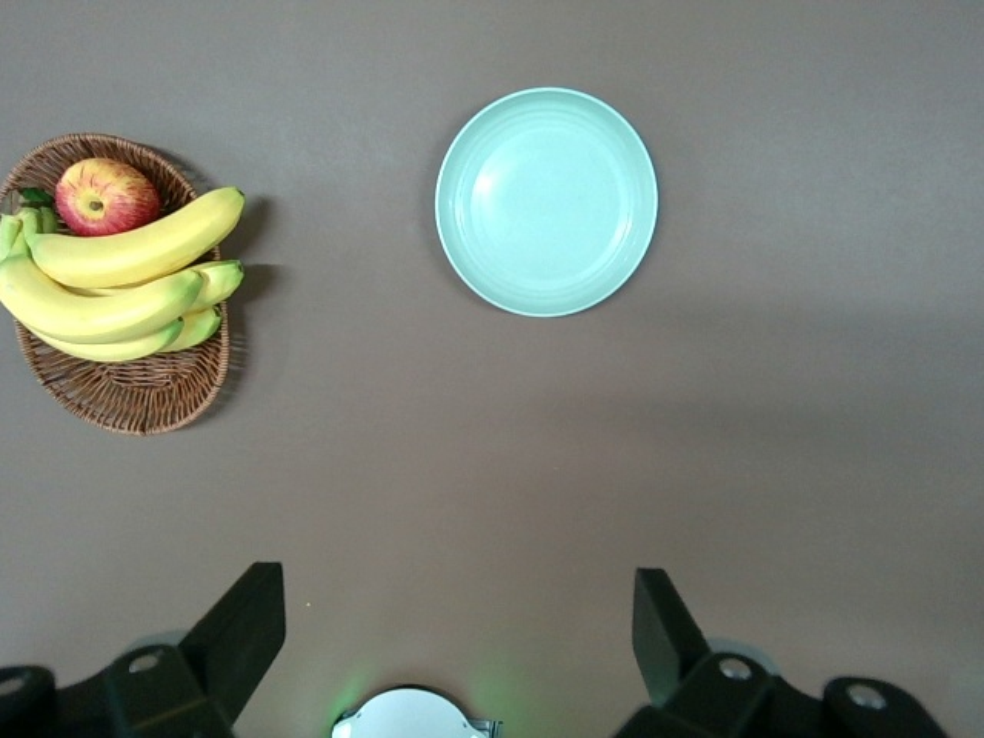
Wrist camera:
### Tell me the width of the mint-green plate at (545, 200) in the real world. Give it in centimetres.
19.9 centimetres

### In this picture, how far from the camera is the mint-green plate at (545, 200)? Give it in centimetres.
55.2 centimetres

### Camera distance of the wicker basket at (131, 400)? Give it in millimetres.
596 millimetres

